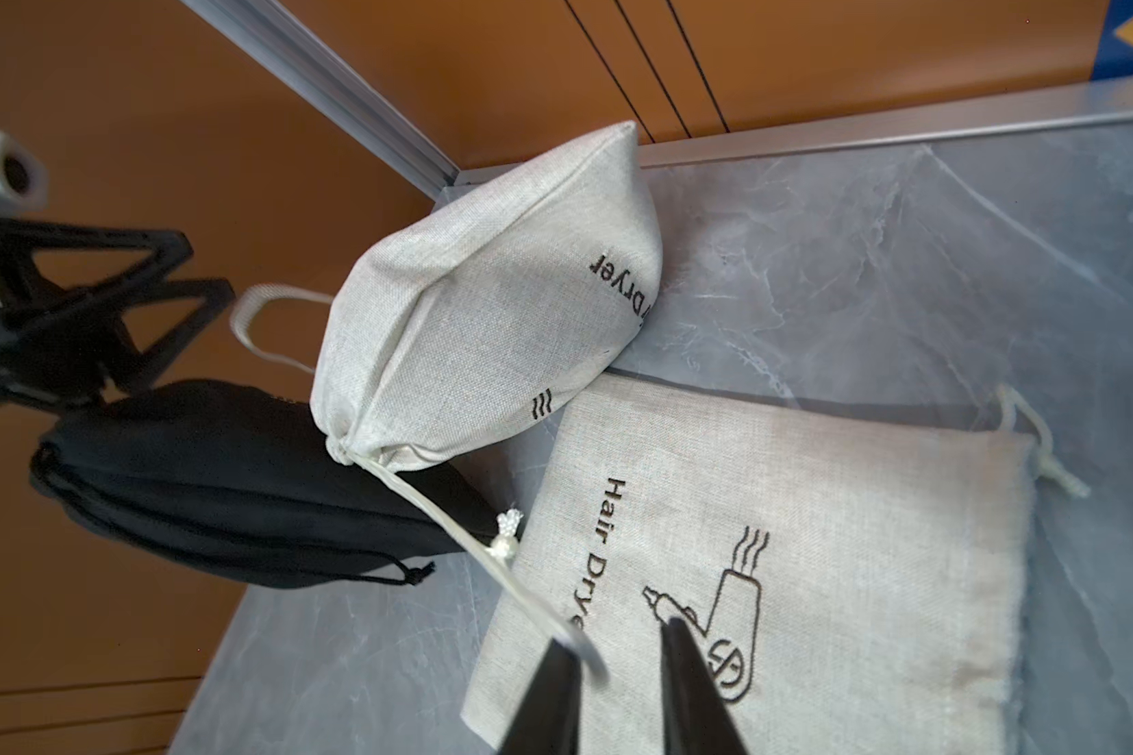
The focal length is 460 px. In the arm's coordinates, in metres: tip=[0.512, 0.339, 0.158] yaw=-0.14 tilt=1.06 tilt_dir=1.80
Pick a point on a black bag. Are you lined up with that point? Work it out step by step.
Black bag: at (211, 477)
Where the gripper would land if it went straight down: (795, 644)
Error right in the image ~ -0.225 m
Error up in the image ~ 0.064 m
Image right, in the arm's axes = (cos(yaw), sin(yaw)) = (cos(-0.14), sin(-0.14)) = (0.990, -0.140)
Image up, in the arm's axes = (-sin(yaw), cos(yaw)) = (0.140, 0.990)
Move = error right * image right + error up * image up = -0.225 * (0.990, -0.140) + 0.064 * (0.140, 0.990) = (-0.214, 0.095) m
Goal = tip + move = (0.512, 0.339) + (-0.214, 0.095) = (0.298, 0.434) m
Length of the move = sqrt((-0.214)**2 + 0.095**2) = 0.234 m
Lined up (within 0.02 m)? 0.234 >= 0.02, so no
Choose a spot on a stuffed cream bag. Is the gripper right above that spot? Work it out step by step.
Stuffed cream bag: at (489, 301)
Where the gripper would land if it went straight down: (795, 644)
Error right in the image ~ -0.088 m
Error up in the image ~ 0.131 m
Image right, in the arm's axes = (cos(yaw), sin(yaw)) = (cos(-0.14), sin(-0.14)) = (0.990, -0.140)
Image up, in the arm's axes = (-sin(yaw), cos(yaw)) = (0.140, 0.990)
Move = error right * image right + error up * image up = -0.088 * (0.990, -0.140) + 0.131 * (0.140, 0.990) = (-0.069, 0.142) m
Goal = tip + move = (0.512, 0.339) + (-0.069, 0.142) = (0.443, 0.481) m
Length of the move = sqrt((-0.069)**2 + 0.142**2) = 0.158 m
Lined up (within 0.02 m)? 0.158 >= 0.02, so no
